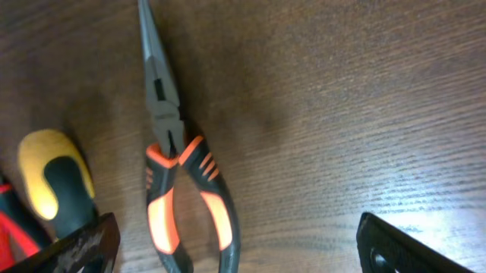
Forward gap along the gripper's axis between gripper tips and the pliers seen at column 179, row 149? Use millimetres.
approximately 46 mm

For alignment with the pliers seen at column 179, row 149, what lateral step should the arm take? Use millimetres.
33 mm to the left

